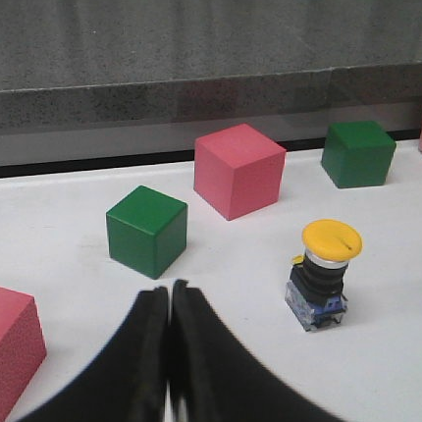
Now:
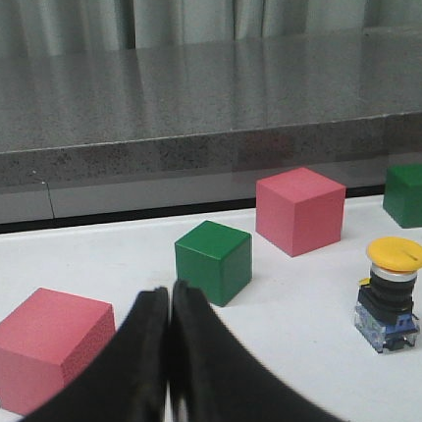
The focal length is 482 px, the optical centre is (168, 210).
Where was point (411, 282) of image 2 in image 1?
[343, 268]
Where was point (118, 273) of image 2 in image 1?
[45, 238]
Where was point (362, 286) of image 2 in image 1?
[295, 264]
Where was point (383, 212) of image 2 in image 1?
[321, 170]
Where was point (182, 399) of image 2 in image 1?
on the gripper
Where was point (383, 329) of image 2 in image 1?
[312, 310]
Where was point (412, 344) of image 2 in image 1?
[339, 322]
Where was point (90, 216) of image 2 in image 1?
[15, 167]
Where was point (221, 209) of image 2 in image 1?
[157, 162]
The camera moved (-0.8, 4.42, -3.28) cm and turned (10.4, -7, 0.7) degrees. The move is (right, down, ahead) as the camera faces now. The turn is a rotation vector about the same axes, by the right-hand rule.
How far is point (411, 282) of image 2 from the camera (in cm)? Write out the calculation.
Match in image 1: (343, 268)
Lens distortion: small
With the camera's turn undone = (343, 268) rotated by (-10.4, 7, -0.7) degrees = (423, 363)
Disparity in y = 363 - 282 = 81 px
Pixels from centre = 363 - 210 = 153 px
Depth = (focal length · move down - pixels from centre · move ahead) / disparity = (482 · 4.42 - 153 · (-3.28)) / 81 = (2130.44 - (-501.84)) / 81 = 2632.28 / 81 = 32.5 cm
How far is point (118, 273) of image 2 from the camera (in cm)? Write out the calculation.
Match in image 1: (45, 238)
Lens distortion: small
With the camera's turn undone = (45, 238) rotated by (-10.4, 7, -0.7) degrees = (105, 327)
Disparity in y = 327 - 273 = 54 px
Pixels from centre = 327 - 210 = 117 px
Depth = (focal length · move down - pixels from centre · move ahead) / disparity = (482 · 4.42 - 117 · (-3.28)) / 54 = (2130.44 - (-383.76)) / 54 = 2514.2 / 54 = 46.6 cm
